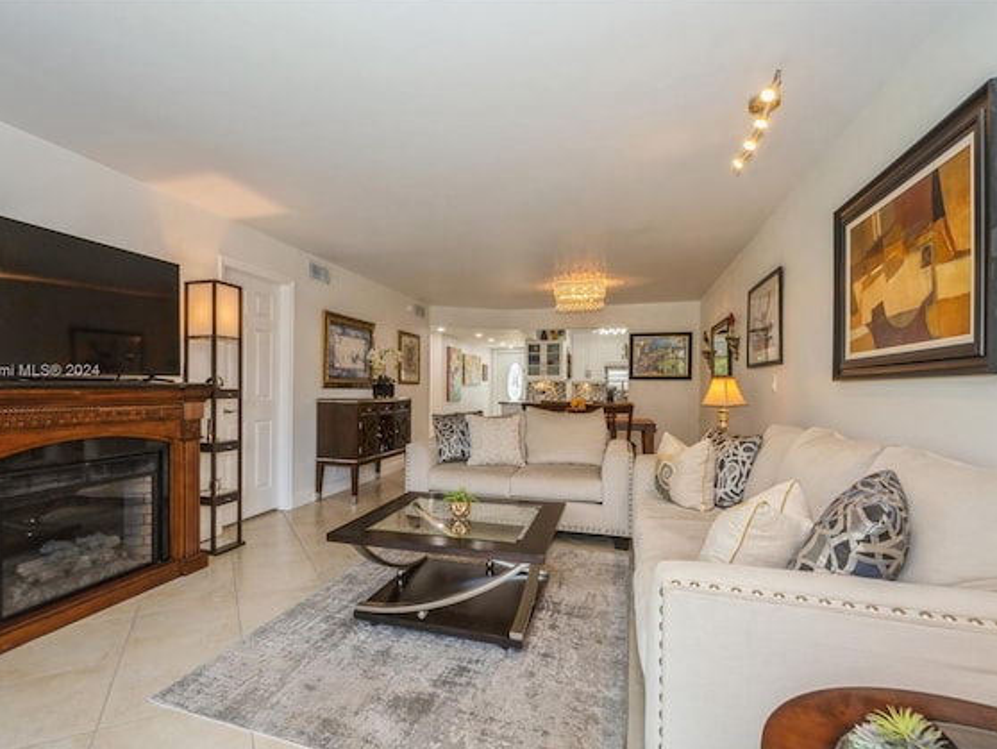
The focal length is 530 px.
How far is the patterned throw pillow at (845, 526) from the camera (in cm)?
140.2
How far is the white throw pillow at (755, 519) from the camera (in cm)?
155.4
